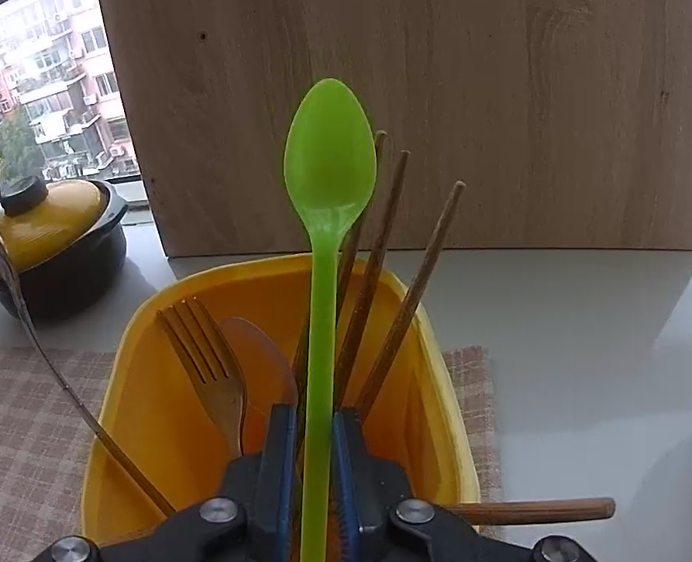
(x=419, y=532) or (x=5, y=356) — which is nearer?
(x=419, y=532)

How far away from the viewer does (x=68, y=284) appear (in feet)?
1.24

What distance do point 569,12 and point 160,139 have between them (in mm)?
361

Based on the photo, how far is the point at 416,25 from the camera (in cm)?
31.8

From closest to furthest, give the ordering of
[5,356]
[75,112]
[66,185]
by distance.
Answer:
1. [5,356]
2. [66,185]
3. [75,112]

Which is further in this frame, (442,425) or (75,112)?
(75,112)

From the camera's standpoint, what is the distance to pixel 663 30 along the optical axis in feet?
0.93

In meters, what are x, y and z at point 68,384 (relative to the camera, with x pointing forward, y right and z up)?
(0.338, -0.227, -0.085)

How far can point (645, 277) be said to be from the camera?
37.0 cm

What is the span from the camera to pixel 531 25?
0.30 metres

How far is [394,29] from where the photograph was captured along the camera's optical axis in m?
0.32

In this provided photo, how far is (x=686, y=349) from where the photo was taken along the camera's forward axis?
0.999 feet

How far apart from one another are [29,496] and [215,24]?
38.5 cm

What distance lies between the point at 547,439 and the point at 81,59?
1.978 ft

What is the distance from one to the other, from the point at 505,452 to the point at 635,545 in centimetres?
10.4

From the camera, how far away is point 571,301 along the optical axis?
14.17 inches

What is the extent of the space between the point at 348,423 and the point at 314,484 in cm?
1.7

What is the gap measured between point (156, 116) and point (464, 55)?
0.858ft

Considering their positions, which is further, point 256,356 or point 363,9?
point 363,9

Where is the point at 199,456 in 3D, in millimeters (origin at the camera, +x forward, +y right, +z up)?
(206, -68, -83)

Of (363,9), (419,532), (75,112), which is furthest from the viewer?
(75,112)

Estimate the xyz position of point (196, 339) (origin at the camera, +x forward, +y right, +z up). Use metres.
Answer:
(0.198, -0.064, -0.025)

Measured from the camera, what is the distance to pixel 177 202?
42.3cm
